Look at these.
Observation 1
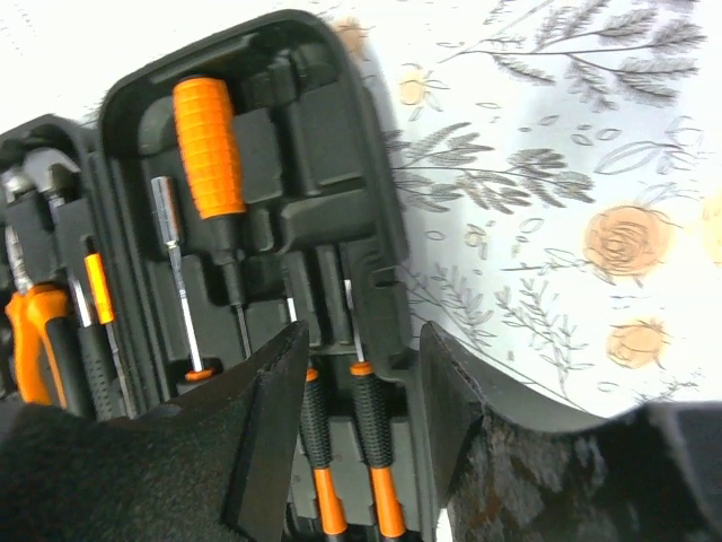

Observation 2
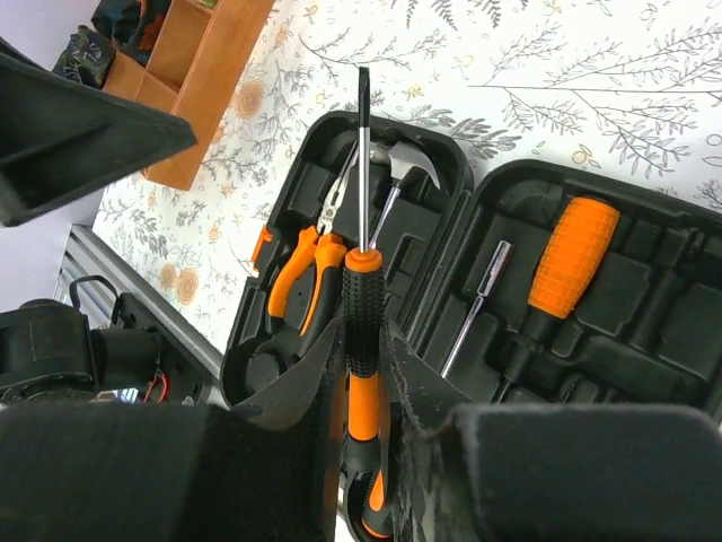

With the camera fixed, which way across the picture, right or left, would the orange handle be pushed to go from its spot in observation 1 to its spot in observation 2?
right
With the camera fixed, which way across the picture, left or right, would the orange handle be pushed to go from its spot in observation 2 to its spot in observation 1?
left
